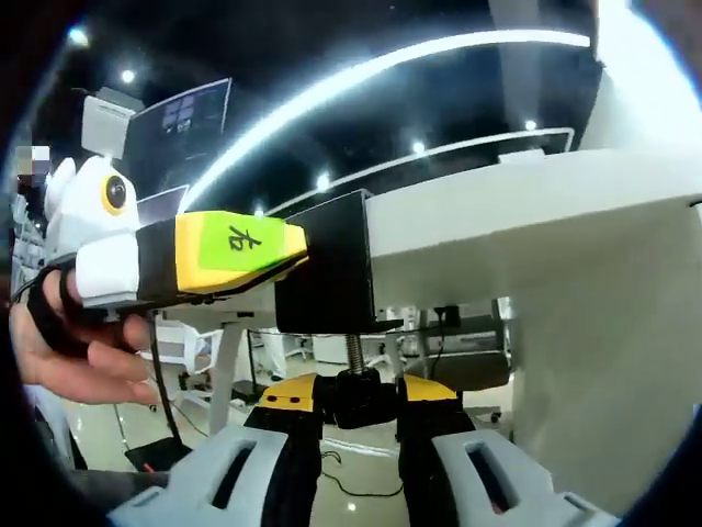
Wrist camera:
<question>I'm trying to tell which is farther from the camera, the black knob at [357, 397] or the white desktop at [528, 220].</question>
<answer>The black knob.</answer>
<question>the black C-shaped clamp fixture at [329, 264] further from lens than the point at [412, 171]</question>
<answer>No.</answer>
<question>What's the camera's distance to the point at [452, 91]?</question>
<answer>About 2.05 metres.</answer>
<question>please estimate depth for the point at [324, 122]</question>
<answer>About 2.53 metres.</answer>
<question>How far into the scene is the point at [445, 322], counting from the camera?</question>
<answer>About 0.60 metres.</answer>
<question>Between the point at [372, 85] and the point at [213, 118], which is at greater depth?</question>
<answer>The point at [372, 85].</answer>
